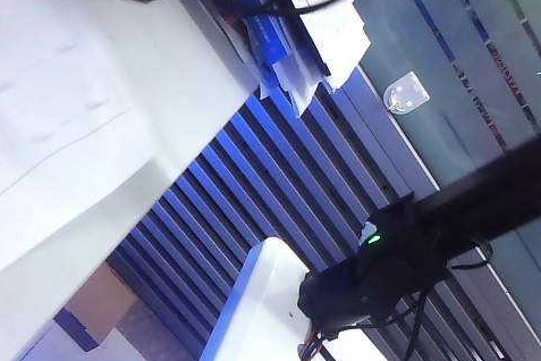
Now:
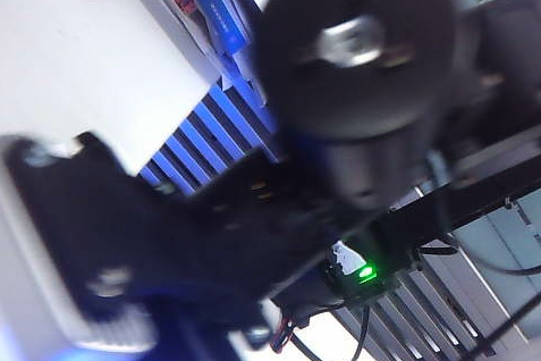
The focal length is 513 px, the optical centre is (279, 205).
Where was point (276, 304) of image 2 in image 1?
[305, 314]
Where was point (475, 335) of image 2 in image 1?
[502, 357]
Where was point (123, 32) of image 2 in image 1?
[168, 40]
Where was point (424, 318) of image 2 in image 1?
[450, 336]
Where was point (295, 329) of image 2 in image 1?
[324, 341]
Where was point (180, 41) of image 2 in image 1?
[222, 50]
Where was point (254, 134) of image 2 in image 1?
[286, 142]
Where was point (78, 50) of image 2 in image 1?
[127, 57]
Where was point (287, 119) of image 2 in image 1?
moved
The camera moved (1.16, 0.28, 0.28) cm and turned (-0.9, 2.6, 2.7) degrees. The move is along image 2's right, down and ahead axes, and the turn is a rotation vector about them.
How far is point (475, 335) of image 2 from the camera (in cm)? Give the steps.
In image 1: (502, 357)
Lens distortion: small
Corrected for the turn = (502, 357) rotated by (0.9, -2.6, -2.7) degrees = (480, 336)
Parallax in x = 480 - 475 = 5 px, too small to triangulate
Estimated depth: about 105.3 cm
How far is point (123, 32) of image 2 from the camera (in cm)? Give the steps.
In image 1: (168, 40)
Lens distortion: small
Corrected for the turn = (168, 40) rotated by (0.9, -2.6, -2.7) degrees = (135, 35)
Parallax in x = 135 - 123 = 12 px
Pixels from centre = 135 - 279 = -144 px
Depth = (focal length * move right - pixels from centre * move ahead) / parallax = (513 * 1.16 - (-144) * 0.28) / 12 = (595.08 - (-40.32)) / 12 = 635.4 / 12 = 52.9 cm
